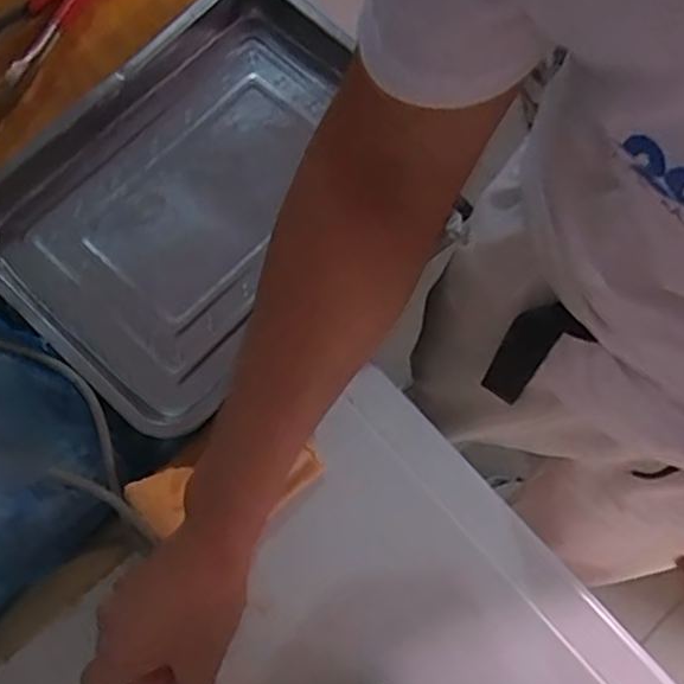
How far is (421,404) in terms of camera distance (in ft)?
2.80

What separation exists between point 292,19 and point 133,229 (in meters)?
0.27

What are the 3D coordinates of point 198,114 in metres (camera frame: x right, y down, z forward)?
(-0.142, -0.224, 0.676)

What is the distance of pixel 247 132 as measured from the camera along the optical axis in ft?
2.23

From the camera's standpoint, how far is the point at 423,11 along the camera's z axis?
29.7 cm

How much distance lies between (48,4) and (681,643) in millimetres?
1560

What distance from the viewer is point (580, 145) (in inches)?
16.13

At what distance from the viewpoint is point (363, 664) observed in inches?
21.74

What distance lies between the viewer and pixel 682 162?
28.5 centimetres

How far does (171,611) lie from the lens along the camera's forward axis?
0.43 m

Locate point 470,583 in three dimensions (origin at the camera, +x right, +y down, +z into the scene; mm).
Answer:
(103, 198, 584)

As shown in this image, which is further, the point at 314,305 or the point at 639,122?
the point at 314,305

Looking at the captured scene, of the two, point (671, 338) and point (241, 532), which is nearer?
point (671, 338)

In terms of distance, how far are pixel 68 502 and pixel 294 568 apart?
0.605 ft

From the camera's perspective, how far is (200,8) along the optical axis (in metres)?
0.67

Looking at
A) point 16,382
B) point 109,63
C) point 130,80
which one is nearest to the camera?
point 16,382

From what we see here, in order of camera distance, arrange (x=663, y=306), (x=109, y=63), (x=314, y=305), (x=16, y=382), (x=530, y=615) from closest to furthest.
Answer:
(x=663, y=306), (x=314, y=305), (x=16, y=382), (x=530, y=615), (x=109, y=63)

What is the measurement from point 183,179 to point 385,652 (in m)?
0.45

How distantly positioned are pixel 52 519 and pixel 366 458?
0.825 ft

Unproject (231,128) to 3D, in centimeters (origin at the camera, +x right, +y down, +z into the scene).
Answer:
(-10.9, -20.9, 67.6)

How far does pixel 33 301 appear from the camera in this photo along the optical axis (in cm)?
58.3

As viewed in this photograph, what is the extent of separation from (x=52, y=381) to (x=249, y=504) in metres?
0.21

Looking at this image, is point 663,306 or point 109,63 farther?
point 109,63
